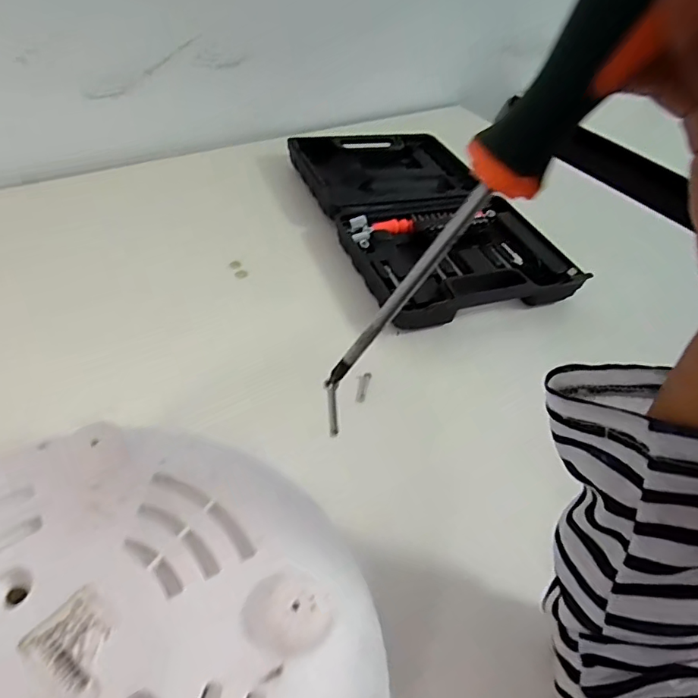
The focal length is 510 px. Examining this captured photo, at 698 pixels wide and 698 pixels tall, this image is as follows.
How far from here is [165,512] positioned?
0.201 meters

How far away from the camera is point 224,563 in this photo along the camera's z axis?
192 millimetres

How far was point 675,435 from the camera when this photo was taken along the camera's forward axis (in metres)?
0.181

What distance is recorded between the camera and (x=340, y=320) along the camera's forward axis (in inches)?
18.46

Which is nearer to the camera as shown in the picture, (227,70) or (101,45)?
(101,45)

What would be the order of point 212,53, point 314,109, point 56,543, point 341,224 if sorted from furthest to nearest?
point 314,109
point 212,53
point 341,224
point 56,543

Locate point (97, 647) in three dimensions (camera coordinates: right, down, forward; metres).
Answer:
(-0.082, 0.097, 0.167)

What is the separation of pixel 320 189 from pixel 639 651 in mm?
496

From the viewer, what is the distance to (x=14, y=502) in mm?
198

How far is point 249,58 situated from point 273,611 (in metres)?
0.648

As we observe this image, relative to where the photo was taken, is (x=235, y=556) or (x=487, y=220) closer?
(x=235, y=556)

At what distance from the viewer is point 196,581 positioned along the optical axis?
0.613ft

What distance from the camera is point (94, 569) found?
0.606 ft

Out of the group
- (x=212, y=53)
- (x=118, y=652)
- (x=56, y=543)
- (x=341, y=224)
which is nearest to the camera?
(x=118, y=652)

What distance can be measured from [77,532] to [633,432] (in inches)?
8.36

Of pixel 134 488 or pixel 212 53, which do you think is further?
pixel 212 53

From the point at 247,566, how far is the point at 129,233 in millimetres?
501

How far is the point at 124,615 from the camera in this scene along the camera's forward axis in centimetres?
17.6

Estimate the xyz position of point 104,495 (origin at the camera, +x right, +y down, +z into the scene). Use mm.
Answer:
(-96, 57, 201)

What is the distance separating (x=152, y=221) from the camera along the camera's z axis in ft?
1.986

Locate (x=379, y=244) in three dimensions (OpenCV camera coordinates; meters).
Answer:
(0.032, -0.109, 0.537)

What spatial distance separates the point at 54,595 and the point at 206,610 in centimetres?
5.3

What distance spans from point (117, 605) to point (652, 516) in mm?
198
